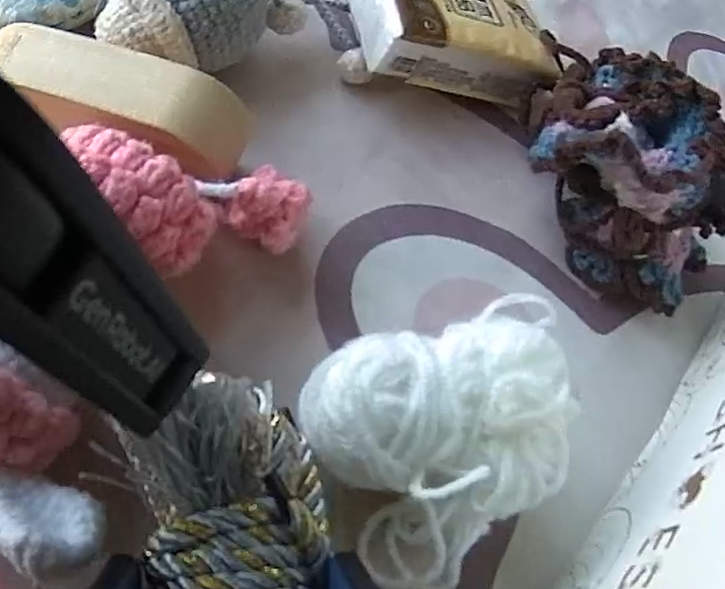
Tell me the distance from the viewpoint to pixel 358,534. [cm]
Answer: It's about 19 centimetres away.
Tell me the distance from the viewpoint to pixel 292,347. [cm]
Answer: It's about 21 centimetres away.
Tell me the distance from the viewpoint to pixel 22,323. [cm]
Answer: It's about 7 centimetres away.
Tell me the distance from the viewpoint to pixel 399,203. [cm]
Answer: It's about 24 centimetres away.
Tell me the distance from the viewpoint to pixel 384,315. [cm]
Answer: It's about 22 centimetres away.
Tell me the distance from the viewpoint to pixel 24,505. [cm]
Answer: It's about 14 centimetres away.
